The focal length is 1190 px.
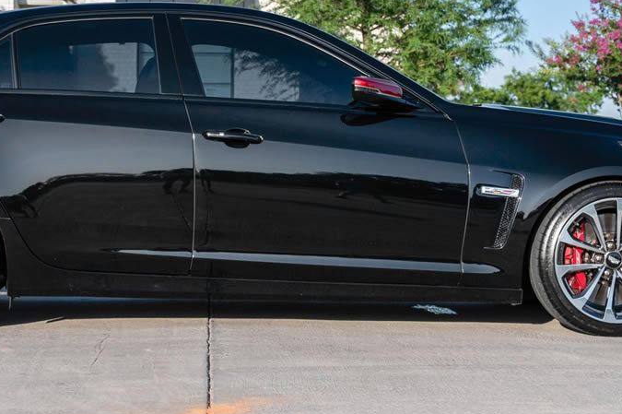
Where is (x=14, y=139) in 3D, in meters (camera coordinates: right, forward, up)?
(-1.43, 5.66, 0.32)

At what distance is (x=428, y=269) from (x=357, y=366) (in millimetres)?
773

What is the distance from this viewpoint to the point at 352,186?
5757 mm

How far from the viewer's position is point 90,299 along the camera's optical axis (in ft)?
23.5

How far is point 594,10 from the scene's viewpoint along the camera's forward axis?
97.7ft

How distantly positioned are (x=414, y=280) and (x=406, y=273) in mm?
52

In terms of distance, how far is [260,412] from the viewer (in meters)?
4.48

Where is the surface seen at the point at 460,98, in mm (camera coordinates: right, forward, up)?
(2328, 18881, 1706)

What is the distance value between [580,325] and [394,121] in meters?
1.37

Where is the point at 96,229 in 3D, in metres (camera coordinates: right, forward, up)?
(-1.03, 5.69, -0.11)

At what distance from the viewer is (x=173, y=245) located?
5.71m

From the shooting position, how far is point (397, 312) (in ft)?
22.3

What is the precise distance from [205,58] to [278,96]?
1.40ft

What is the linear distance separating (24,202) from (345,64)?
173 cm

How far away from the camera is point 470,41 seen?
1718cm

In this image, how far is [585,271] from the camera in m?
6.03

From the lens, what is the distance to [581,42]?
29130mm

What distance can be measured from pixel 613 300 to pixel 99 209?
8.47 feet
